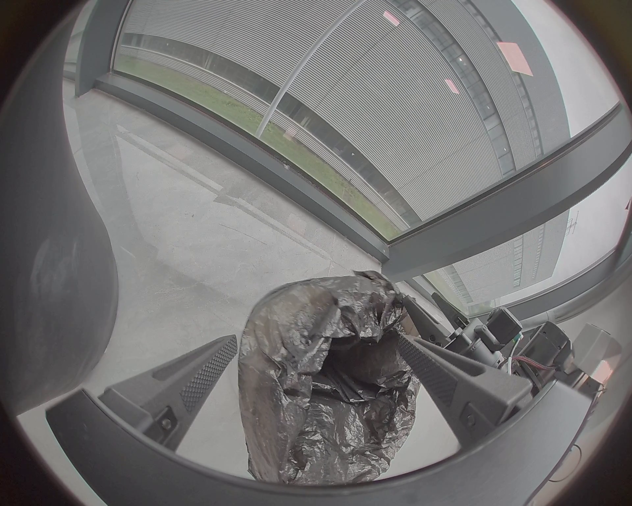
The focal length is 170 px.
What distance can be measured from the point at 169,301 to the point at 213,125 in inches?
18.58

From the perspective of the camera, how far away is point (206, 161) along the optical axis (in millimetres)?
374

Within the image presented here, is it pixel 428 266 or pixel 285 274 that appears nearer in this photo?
pixel 285 274

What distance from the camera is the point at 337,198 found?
0.57 m

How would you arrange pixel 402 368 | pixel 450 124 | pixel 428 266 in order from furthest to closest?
pixel 428 266 → pixel 450 124 → pixel 402 368

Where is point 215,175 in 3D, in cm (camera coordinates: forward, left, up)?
(37.9, 26.0, 20.3)

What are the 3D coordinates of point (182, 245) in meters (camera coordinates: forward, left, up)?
(0.284, 0.263, 0.017)

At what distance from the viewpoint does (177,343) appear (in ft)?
0.72

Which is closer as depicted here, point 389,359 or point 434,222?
point 389,359

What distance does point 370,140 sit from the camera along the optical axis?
1.318ft

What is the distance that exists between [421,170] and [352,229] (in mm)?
291

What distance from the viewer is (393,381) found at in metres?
0.18

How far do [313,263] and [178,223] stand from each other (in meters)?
0.34

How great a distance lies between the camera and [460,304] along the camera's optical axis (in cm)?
105.4

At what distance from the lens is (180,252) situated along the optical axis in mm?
277

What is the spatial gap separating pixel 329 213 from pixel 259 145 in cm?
30.3

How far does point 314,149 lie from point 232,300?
45.2cm

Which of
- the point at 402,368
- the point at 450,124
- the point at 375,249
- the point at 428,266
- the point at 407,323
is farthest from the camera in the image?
the point at 375,249

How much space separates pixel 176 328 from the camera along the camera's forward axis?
0.23 meters

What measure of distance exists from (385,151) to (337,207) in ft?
0.77

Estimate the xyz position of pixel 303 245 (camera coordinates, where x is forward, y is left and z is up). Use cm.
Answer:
(47.6, 3.6, 2.2)

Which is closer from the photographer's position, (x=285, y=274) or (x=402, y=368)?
(x=402, y=368)

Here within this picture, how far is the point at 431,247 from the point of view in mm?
526
